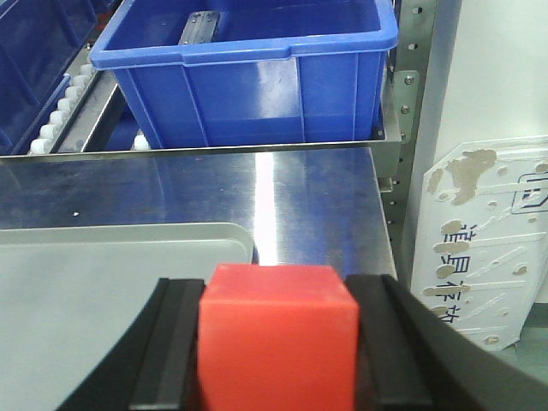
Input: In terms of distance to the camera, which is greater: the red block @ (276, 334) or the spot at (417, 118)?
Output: The spot at (417, 118)
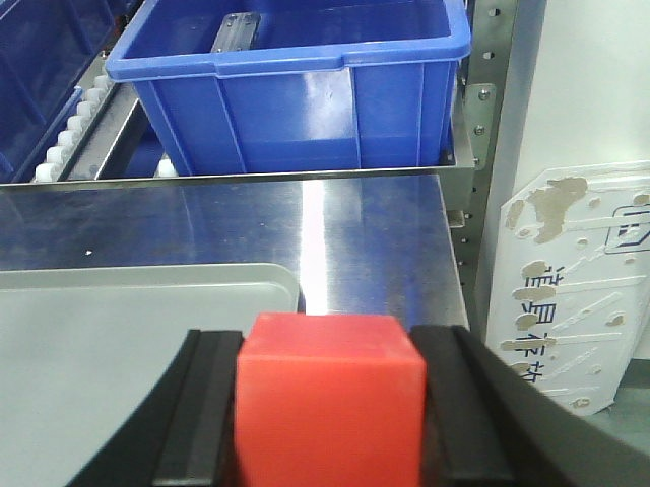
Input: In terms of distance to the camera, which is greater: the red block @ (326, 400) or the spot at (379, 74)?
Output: The spot at (379, 74)
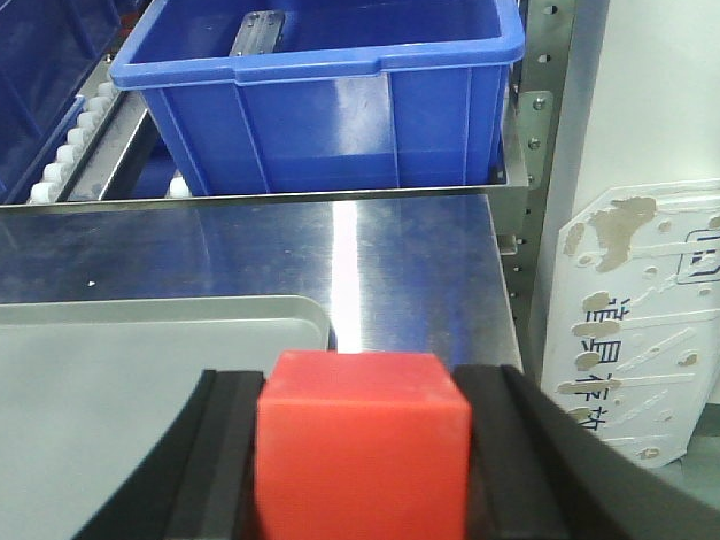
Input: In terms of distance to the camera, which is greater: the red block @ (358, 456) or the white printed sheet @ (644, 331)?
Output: The white printed sheet
